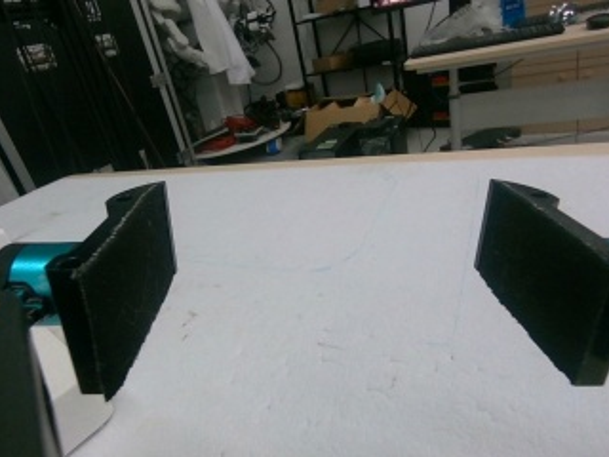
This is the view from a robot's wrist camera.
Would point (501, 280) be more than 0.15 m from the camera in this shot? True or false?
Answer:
False
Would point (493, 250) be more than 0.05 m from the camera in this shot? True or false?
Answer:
True
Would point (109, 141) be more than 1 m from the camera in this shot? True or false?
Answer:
True
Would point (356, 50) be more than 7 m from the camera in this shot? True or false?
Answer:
False
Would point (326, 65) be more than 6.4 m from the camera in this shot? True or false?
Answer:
False
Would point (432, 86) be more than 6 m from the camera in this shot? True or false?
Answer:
False
